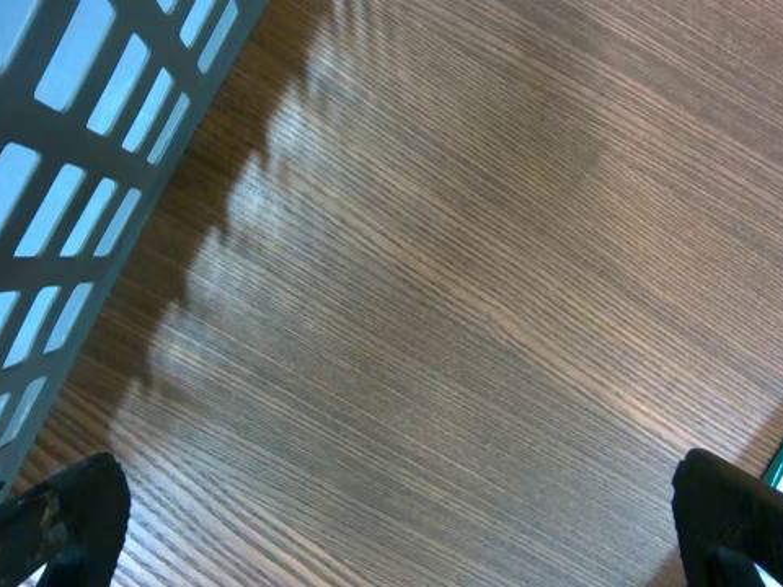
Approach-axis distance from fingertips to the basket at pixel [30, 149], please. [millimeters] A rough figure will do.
74 millimeters

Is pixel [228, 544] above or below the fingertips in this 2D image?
Below

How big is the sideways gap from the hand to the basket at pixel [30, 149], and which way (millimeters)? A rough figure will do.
Left by 101 millimeters

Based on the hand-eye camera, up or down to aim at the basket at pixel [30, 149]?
Up

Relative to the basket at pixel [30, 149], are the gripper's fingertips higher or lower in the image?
Lower

